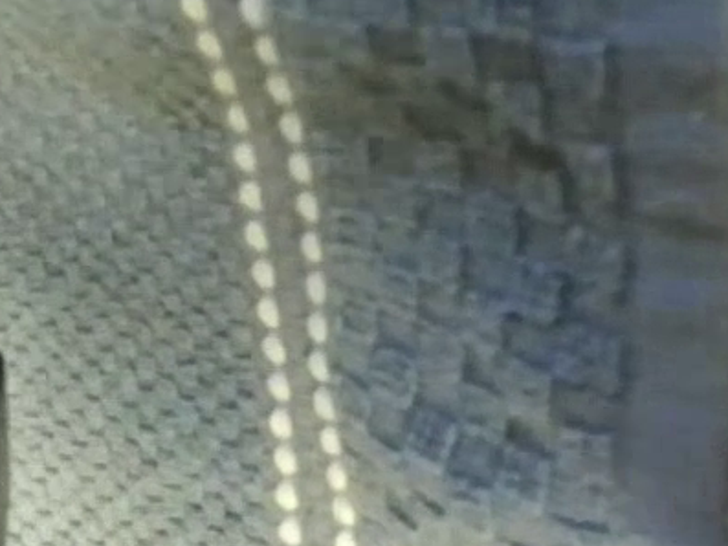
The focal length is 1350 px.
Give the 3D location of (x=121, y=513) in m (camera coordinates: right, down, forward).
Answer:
(-0.041, 0.041, 0.224)

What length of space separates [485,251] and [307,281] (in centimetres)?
2.8

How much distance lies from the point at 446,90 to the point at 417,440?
0.169 feet

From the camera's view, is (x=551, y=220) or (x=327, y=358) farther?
(x=327, y=358)

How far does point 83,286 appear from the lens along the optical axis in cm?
21.1

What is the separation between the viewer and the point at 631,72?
15.1cm

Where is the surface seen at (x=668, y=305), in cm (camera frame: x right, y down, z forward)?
(3.4, 0.4, 16.3)

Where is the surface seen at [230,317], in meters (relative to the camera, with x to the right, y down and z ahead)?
(-0.020, 0.007, 0.199)

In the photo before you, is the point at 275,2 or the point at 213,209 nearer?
the point at 275,2

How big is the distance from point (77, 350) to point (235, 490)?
0.035 m

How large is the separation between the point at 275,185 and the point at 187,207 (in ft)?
0.052

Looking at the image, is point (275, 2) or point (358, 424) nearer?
point (275, 2)

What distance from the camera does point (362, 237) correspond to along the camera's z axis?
0.183 m

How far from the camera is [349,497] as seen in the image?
0.198 m

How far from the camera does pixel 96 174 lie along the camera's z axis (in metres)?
0.200

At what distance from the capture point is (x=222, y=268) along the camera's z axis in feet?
0.644

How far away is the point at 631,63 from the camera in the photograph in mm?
150

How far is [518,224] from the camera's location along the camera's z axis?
0.556ft

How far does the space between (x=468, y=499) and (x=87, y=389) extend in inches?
2.67

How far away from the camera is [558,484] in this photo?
18.0 cm
